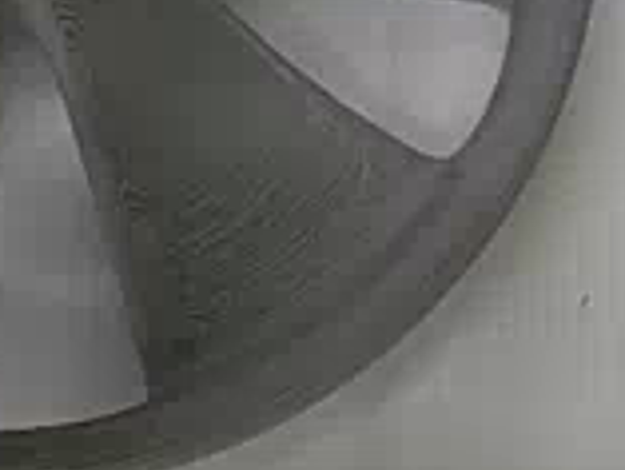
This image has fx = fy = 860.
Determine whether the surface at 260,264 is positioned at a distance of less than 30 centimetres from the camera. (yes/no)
Yes.

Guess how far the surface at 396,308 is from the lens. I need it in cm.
19.9 centimetres.

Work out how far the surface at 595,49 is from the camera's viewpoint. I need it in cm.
26.7 centimetres.

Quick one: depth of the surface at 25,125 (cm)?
22.8 centimetres.

